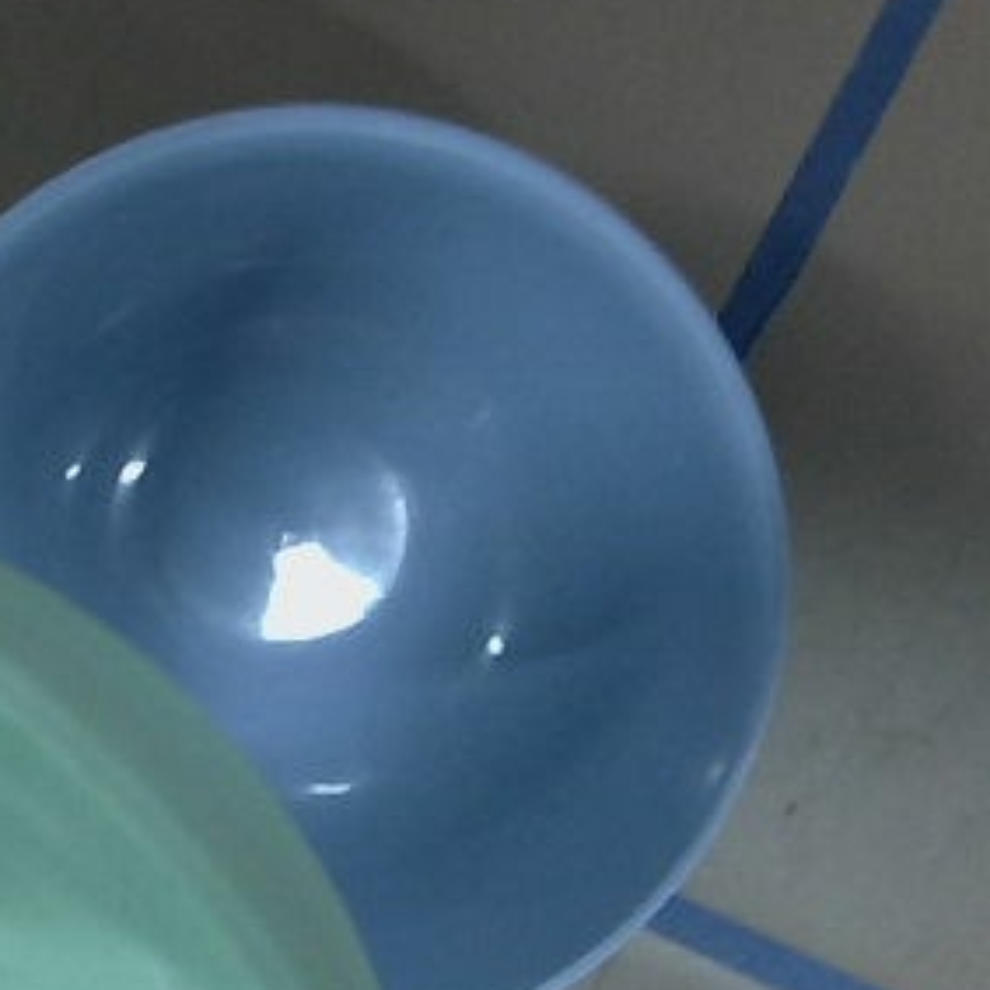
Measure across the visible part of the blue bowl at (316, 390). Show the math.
True size ≈ 14.5 cm
Opposite edges: (50, 183), (715, 828)
Size in the image = √((715 − 50)² + (828 − 183)²) = 926 px
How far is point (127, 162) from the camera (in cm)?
24.0
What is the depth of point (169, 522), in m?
0.308
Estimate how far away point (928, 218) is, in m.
0.311
